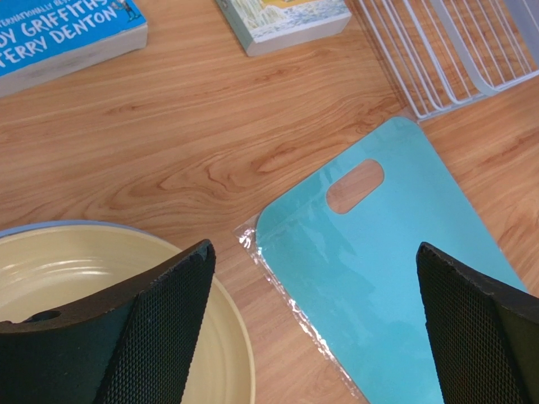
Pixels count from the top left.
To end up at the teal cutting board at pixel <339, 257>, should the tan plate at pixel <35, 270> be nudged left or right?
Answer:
Right
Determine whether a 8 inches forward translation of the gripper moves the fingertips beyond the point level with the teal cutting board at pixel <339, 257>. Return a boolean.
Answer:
True
